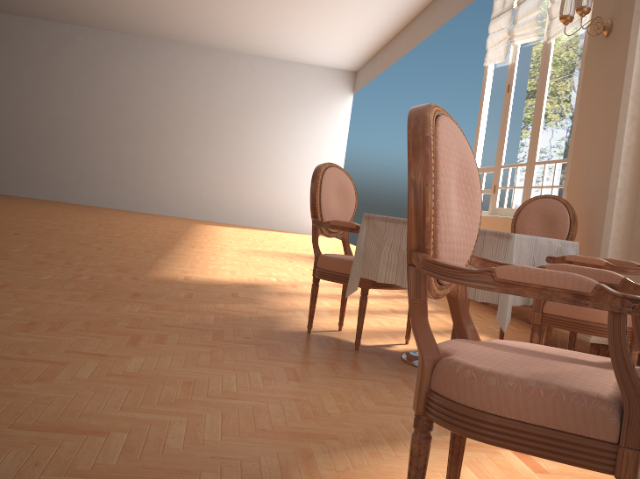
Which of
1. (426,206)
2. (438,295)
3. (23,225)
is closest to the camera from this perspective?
(426,206)

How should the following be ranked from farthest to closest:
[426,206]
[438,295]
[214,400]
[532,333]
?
1. [532,333]
2. [214,400]
3. [438,295]
4. [426,206]

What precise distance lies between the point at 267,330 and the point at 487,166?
4468 mm

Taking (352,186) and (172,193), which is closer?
(352,186)

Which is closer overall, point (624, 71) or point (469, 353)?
point (469, 353)

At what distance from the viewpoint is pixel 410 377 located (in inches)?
132

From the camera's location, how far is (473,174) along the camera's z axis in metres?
1.72

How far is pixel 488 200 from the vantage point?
772 centimetres

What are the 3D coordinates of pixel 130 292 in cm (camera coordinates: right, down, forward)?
(-117, 32, 485)

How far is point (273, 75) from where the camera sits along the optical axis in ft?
59.8

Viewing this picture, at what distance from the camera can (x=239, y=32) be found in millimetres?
15892

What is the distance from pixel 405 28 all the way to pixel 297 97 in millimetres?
5367

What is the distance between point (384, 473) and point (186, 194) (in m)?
16.5

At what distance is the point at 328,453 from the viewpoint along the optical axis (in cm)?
219

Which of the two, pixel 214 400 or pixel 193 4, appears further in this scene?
pixel 193 4

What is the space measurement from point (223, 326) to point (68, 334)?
900 millimetres

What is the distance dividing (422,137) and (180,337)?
2.34 metres

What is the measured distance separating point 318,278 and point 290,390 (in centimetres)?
134

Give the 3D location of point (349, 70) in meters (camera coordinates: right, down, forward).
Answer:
(0.70, -4.03, 18.39)

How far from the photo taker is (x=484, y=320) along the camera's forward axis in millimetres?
5778

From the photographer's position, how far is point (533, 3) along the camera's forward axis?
694cm

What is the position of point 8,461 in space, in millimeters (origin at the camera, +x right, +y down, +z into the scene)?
(-715, 510, 1831)

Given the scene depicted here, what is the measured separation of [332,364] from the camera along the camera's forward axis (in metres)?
3.42
